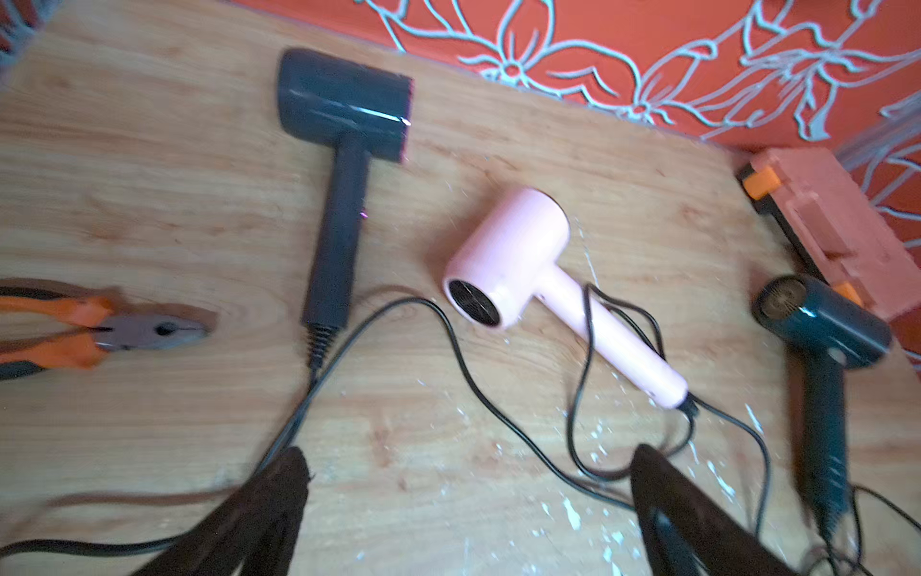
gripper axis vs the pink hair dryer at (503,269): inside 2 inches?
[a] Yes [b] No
[a] Yes
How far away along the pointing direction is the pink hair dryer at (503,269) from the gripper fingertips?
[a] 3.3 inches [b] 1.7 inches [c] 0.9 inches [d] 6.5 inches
[d] 6.5 inches
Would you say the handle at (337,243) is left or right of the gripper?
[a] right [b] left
[b] left
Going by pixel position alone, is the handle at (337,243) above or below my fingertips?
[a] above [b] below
[a] above
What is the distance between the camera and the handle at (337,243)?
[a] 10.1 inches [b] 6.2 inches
[a] 10.1 inches
